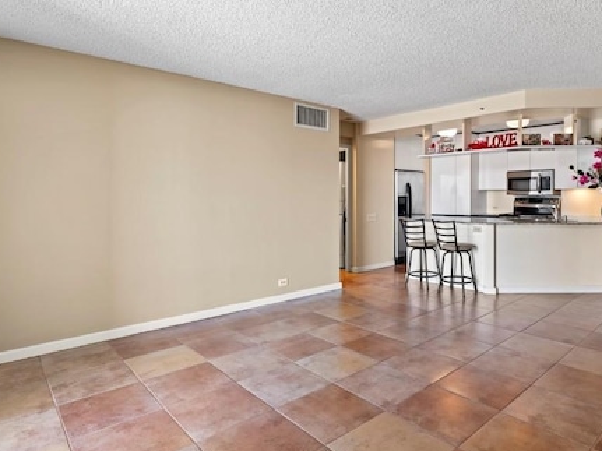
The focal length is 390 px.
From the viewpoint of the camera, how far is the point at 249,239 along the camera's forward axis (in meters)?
5.12

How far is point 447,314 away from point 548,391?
1.81 metres

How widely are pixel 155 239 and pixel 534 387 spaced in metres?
3.80

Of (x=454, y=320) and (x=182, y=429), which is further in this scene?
(x=454, y=320)

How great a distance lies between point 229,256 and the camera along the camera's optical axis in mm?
4975

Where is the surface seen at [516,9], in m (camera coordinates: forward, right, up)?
(2.55, 1.56, 1.57)

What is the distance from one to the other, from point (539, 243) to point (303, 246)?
3.38 metres

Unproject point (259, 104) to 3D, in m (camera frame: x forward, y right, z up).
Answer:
(5.06, -0.52, 1.59)

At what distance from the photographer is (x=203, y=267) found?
4780mm

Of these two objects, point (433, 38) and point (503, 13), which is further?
point (433, 38)

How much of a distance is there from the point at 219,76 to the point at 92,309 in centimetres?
274

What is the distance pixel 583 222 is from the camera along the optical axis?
508cm

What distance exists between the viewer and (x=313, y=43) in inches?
134

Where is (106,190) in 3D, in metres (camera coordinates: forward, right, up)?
(4.12, -1.89, 0.36)

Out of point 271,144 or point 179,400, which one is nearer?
point 179,400

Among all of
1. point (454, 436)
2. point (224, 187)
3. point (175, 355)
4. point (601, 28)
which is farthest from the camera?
point (224, 187)

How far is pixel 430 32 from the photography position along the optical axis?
304 cm

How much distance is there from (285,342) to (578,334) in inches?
116

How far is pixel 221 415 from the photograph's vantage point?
2.72 metres

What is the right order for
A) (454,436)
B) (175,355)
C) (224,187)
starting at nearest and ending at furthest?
(454,436) → (175,355) → (224,187)

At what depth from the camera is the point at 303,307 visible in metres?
5.10

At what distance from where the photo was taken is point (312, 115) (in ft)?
18.3

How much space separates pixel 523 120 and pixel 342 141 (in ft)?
10.0
